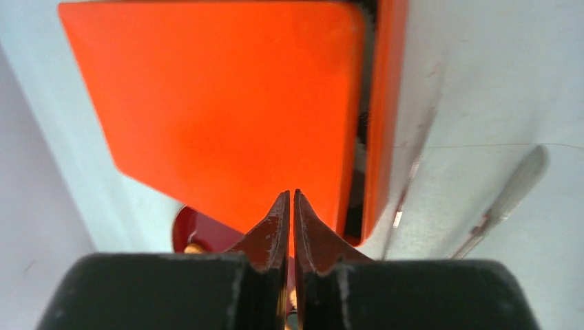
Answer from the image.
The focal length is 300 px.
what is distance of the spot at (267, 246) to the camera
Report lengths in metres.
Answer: roughly 0.082 metres
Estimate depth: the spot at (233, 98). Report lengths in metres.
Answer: roughly 0.226 metres
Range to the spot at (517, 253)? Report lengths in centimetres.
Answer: roughly 23.7 centimetres
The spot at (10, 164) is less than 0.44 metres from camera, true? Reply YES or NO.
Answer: NO
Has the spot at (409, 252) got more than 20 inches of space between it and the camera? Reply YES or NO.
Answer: NO
